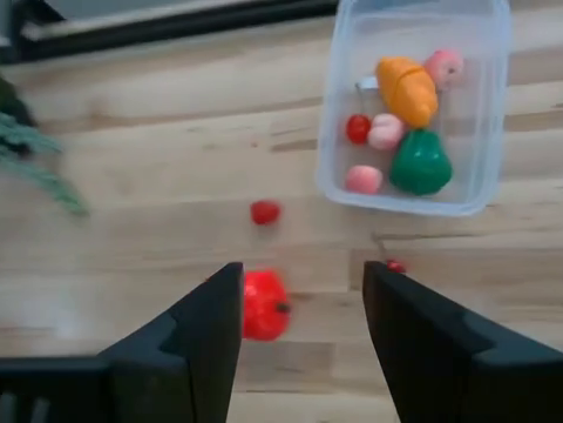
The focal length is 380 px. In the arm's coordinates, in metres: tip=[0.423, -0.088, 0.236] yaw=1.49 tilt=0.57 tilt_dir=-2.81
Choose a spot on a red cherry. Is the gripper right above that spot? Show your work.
Red cherry: at (360, 123)
Where the gripper would land: (352, 274)
Gap right in the image ≈ 0.012 m
Gap up in the image ≈ 0.131 m
Image right, in the arm's axes = (cos(yaw), sin(yaw)) = (cos(1.49), sin(1.49)) = (0.081, 0.997)
Image up, in the arm's axes = (-sin(yaw), cos(yaw)) = (-0.997, 0.081)
Move = gap right × image right + gap up × image up = 0.012 × (0.081, 0.997) + 0.131 × (-0.997, 0.081) = (-0.130, 0.023) m
Target = tip + move = (0.423, -0.088) + (-0.130, 0.023) = (0.293, -0.065) m
Length of the move = √((-0.130)² + 0.023²) = 0.132 m
Lined up (within 0.02 m)? 0.132 ≥ 0.02, so no
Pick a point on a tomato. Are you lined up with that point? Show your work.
Tomato: at (266, 299)
Where the gripper would land: (352, 274)
Gap right in the image ≈ -0.067 m
Gap up in the image ≈ -0.019 m
Image right, in the arm's axes = (cos(yaw), sin(yaw)) = (cos(1.49), sin(1.49)) = (0.081, 0.997)
Image up, in the arm's axes = (-sin(yaw), cos(yaw)) = (-0.997, 0.081)
Move = gap right × image right + gap up × image up = -0.067 × (0.081, 0.997) + (-0.019) × (-0.997, 0.081) = (0.014, -0.068) m
Target = tip + move = (0.423, -0.088) + (0.014, -0.068) = (0.437, -0.156) m
Length of the move = √(0.014² + (-0.068)²) = 0.069 m
Lined up (within 0.02 m)? 0.069 ≥ 0.02, so no
